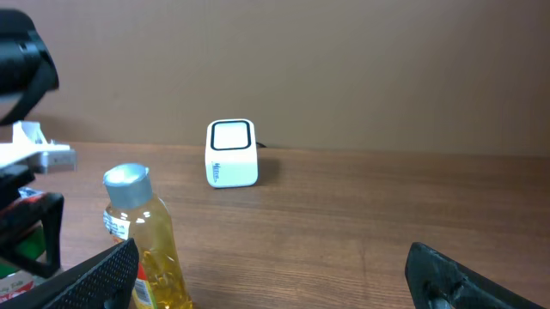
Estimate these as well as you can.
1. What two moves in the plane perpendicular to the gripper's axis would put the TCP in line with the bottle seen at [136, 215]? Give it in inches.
4.0in left / 2.2in down
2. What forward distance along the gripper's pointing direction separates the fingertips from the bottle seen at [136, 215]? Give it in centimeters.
Roughly 9.6cm
